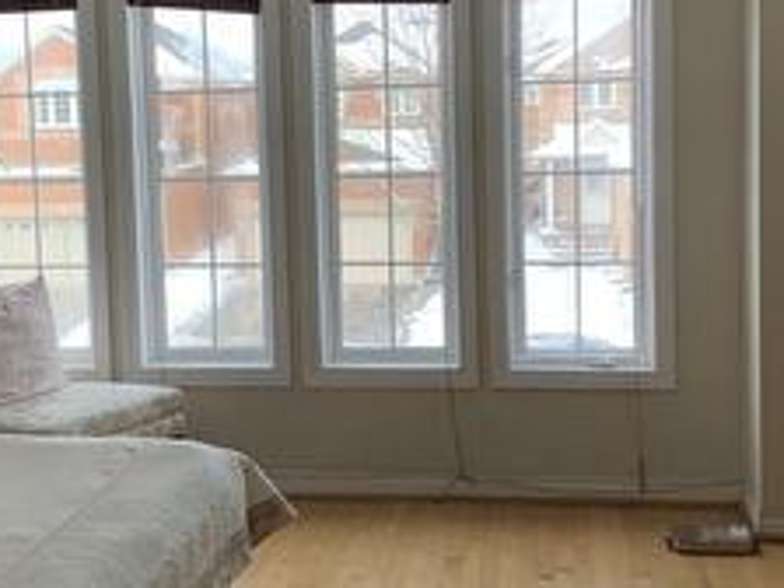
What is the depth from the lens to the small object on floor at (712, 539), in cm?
455.5
